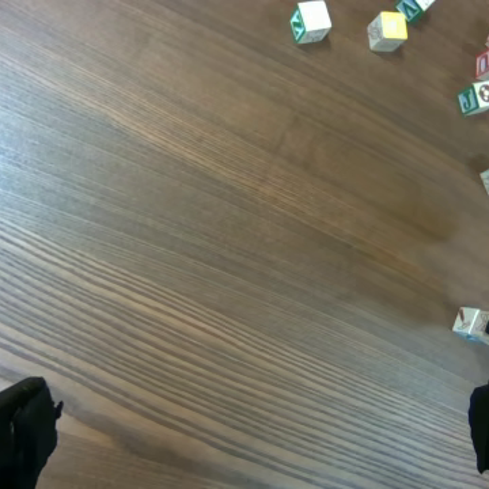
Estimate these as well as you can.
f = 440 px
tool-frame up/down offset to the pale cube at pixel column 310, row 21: Up: 8 cm.
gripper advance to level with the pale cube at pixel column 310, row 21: 44 cm.
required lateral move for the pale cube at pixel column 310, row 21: Right.
